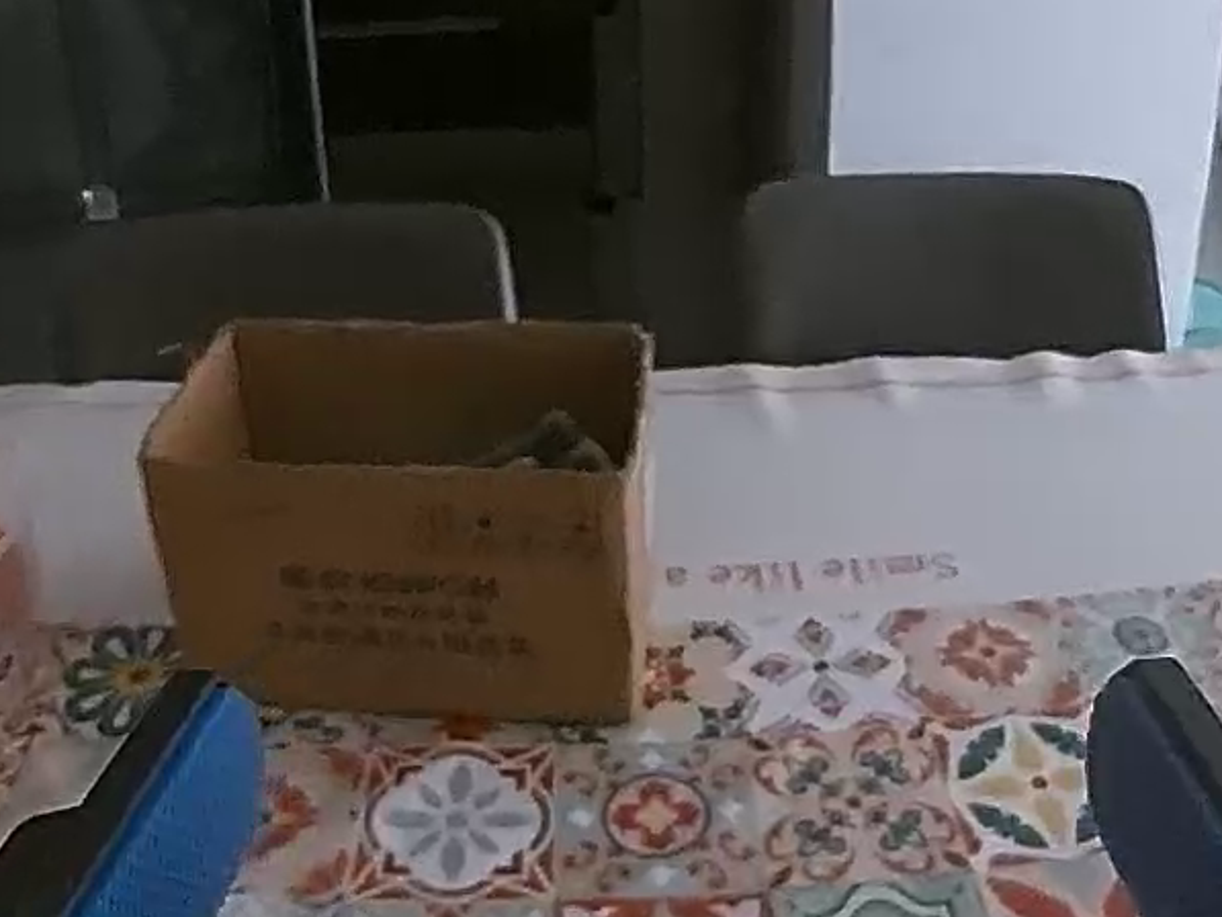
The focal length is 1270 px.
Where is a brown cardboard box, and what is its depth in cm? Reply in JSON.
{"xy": [338, 553], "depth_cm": 55.4}
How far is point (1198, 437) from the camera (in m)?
0.841
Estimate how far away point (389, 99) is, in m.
3.517
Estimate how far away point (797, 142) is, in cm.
172.4
